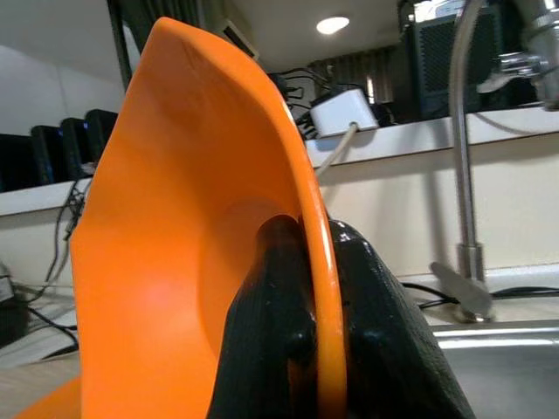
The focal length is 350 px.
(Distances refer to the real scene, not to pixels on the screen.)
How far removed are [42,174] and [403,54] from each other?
633mm

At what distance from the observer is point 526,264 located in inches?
17.43

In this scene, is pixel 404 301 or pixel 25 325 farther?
pixel 25 325

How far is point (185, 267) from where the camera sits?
0.602ft

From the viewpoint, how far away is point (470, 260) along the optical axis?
39.6cm

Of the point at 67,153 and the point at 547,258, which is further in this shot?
the point at 67,153

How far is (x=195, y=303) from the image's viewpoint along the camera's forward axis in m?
0.179

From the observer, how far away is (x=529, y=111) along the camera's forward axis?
394mm

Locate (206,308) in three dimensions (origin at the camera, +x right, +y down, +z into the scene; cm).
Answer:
(-3.6, 5.1, 17.4)

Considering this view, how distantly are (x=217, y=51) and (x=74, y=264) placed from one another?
16.4cm

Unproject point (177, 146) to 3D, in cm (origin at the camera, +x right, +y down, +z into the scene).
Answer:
(-4.4, -2.6, 15.3)

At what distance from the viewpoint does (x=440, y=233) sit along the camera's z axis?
45.9cm

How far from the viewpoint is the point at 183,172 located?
0.162 metres

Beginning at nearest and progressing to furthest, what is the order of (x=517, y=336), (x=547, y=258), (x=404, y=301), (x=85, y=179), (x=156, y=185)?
1. (x=404, y=301)
2. (x=156, y=185)
3. (x=517, y=336)
4. (x=547, y=258)
5. (x=85, y=179)

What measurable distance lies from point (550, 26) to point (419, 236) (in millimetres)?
264

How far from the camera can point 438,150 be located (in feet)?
1.429

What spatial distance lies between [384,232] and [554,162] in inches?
8.42
